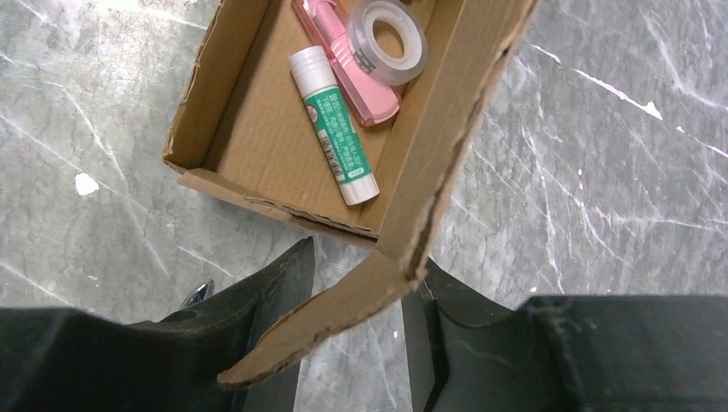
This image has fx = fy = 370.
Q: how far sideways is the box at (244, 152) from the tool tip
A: Around 6 cm to the left.
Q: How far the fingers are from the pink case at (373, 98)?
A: 9 cm from the fingertips.
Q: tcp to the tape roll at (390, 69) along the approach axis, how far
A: 10 cm ahead.
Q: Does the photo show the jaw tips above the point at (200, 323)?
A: Yes.
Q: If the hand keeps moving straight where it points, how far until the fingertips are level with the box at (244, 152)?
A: Roughly 6 cm.
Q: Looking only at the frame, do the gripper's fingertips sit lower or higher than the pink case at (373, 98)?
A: The gripper's fingertips are lower in the frame.
